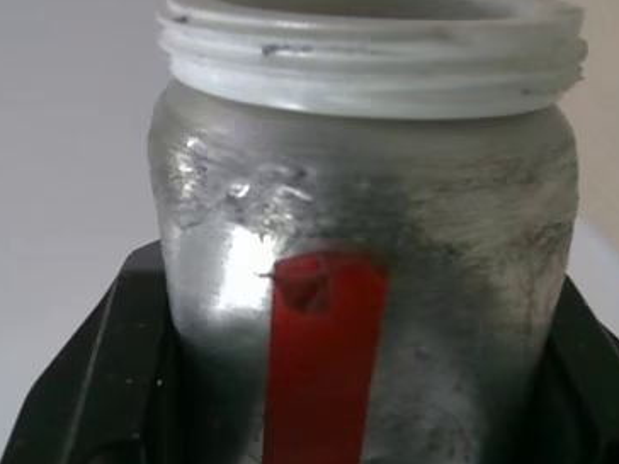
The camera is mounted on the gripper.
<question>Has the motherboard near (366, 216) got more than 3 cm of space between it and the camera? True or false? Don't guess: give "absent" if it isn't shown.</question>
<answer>absent</answer>
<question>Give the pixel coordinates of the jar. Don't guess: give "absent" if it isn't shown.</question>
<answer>(356, 315)</answer>
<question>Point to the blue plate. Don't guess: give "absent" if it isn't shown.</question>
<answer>absent</answer>
